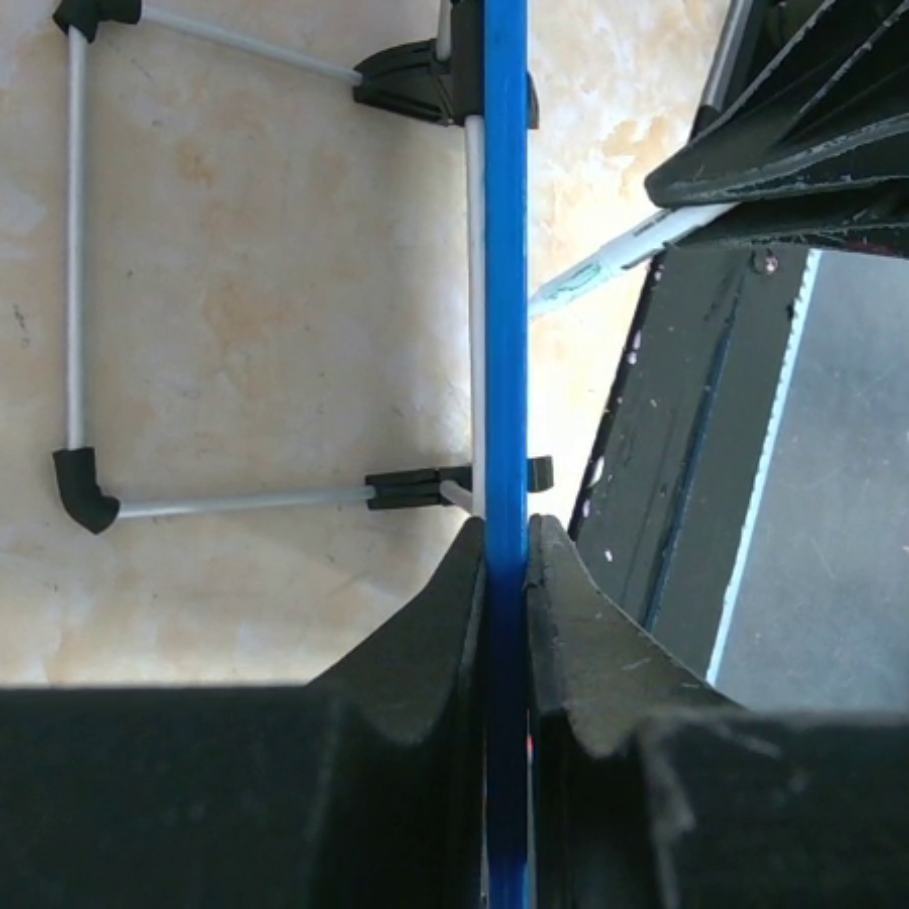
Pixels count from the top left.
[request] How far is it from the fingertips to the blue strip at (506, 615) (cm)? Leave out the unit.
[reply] 4.7
